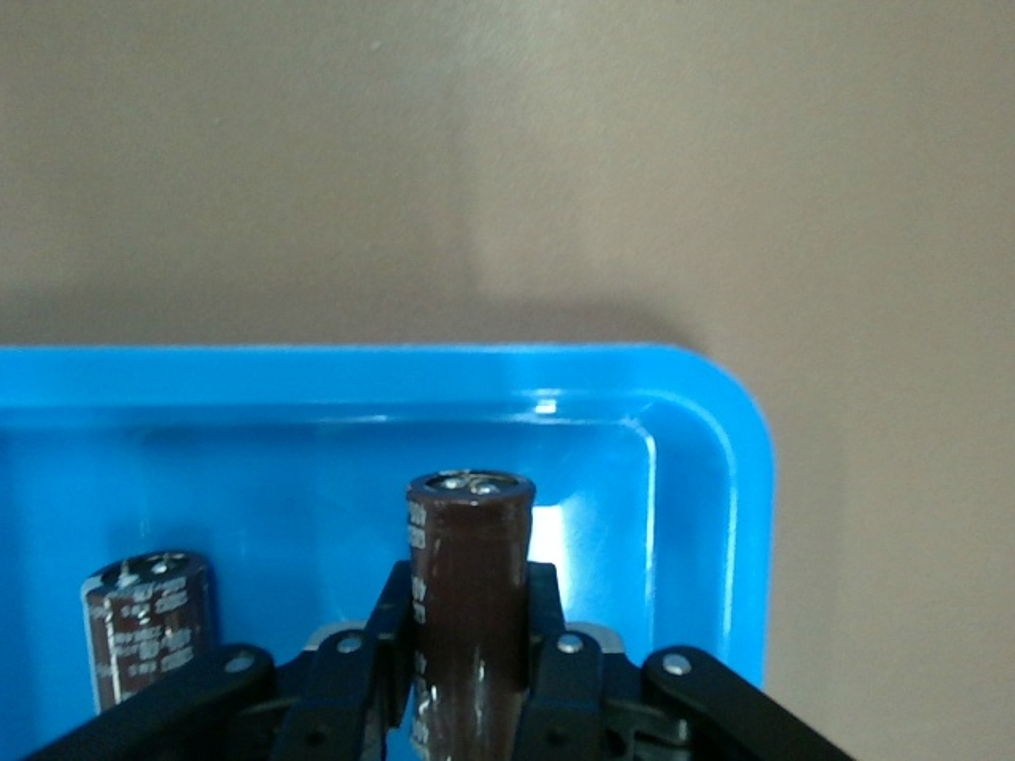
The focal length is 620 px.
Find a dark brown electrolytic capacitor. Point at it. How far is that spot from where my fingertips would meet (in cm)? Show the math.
Where the fingertips would meet: at (473, 619), depth ≈ 16.4 cm
Dark brown electrolytic capacitor: at (470, 516), depth ≈ 13.0 cm
Forward = object depth − fingertip depth = 13.0 − 16.4 = -3.4 cm
Right of the fingertips ≈ 0.1 cm
Down from the fingertips ≈ -3.5 cm
Total distance = √(forward² + right² + down²) = √((-3.4)² + 0.1² + (-3.5)²) = 4.9 cm
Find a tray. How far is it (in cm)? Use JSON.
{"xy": [270, 460], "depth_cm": 18.2}
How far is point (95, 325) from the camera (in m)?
0.175
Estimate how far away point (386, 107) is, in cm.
17.5
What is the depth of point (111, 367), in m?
0.146
